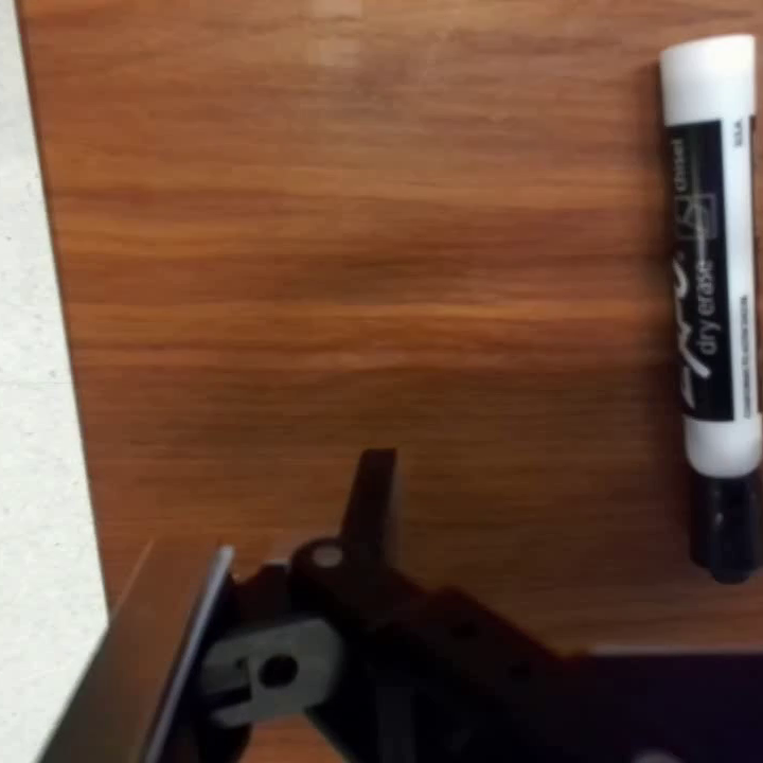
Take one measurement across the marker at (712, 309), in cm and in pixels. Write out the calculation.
Actual size ~ 1.6 cm
Edges: (674, 310), (757, 308)
Size in pixels = sqrt((757 - 674)**2 + (310 - 308)**2) = 83 px
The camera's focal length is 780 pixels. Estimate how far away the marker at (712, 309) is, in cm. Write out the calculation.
Depth = focal length * actual size / size in pixels = 780 * 1.6 / 83 = 15.0 cm
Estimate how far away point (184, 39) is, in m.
0.16
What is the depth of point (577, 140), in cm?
16.8
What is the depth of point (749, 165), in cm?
15.3
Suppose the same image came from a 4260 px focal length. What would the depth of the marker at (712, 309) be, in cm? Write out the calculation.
Depth = focal length * actual size / size in pixels = 4260 * 1.6 / 83 = 82.1 cm
